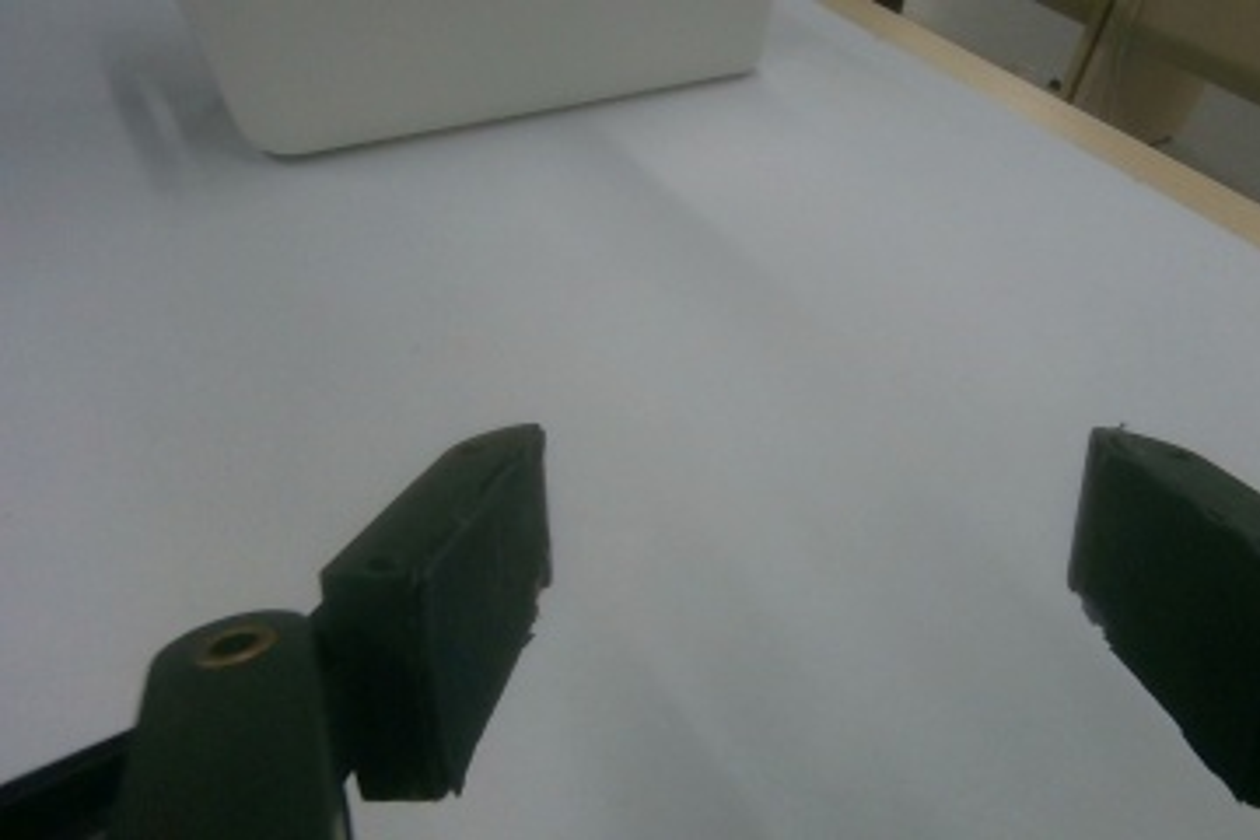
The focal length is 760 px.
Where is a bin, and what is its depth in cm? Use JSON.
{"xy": [474, 57], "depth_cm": 33.0}
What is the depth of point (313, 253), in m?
0.28
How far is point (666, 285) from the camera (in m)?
0.29
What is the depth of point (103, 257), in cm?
26.5
